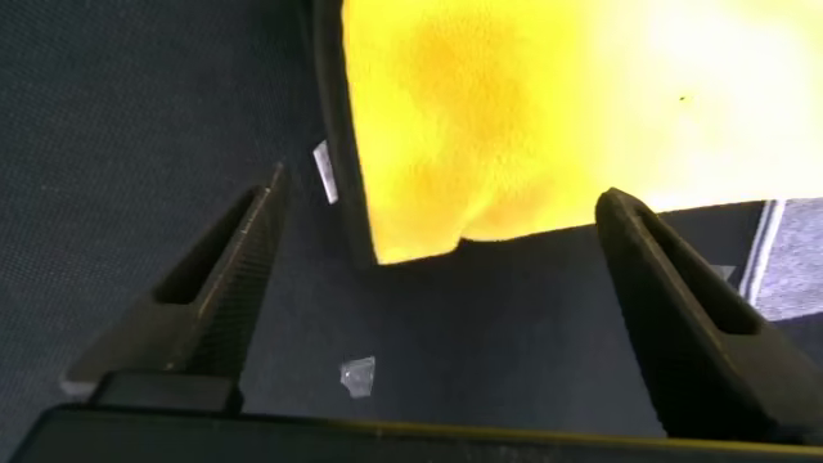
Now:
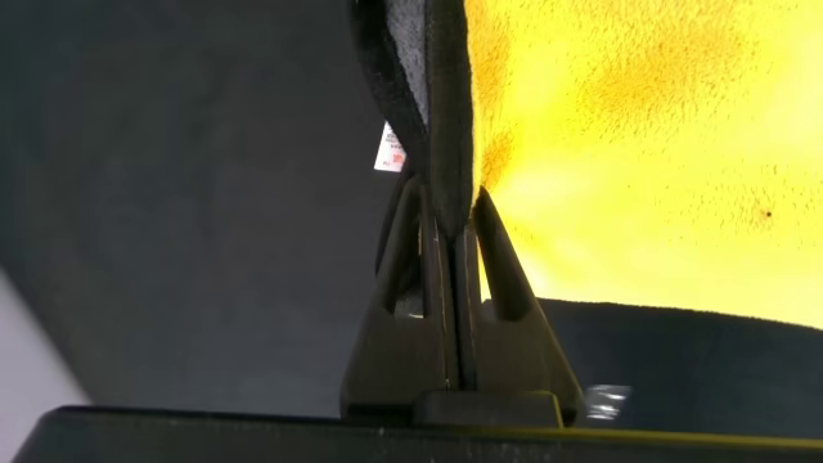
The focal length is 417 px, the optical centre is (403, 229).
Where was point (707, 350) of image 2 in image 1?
[429, 301]
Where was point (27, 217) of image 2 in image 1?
out of view
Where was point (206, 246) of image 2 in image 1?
out of view
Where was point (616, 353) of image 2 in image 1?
[348, 325]
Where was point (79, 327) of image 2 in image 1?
out of view
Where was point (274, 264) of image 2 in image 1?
out of view
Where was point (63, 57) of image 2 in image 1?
out of view
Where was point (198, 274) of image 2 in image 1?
out of view
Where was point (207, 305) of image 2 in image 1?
out of view
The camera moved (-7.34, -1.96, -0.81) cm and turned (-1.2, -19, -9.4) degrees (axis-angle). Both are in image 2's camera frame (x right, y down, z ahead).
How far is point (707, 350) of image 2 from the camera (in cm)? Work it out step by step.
Match in image 1: (429, 301)
Lens distortion: small
With the camera's turn undone = (429, 301) rotated by (1.2, 19, 9.4) degrees = (562, 313)
Disparity in x = 562 - 707 = -145 px
Pixels from centre = 562 - 403 = 159 px
Depth = (focal length · move right - pixels from centre · move ahead) / disparity = (417 · (-7.34) - 159 · (-0.81)) / (-145) = (-3060.78 - (-128.79)) / (-145) = -2931.99 / (-145) = 20.2 cm
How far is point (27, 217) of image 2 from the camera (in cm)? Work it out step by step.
Match in image 1: out of view, so can't triangulate
Depth by eye ≈ 24.3 cm
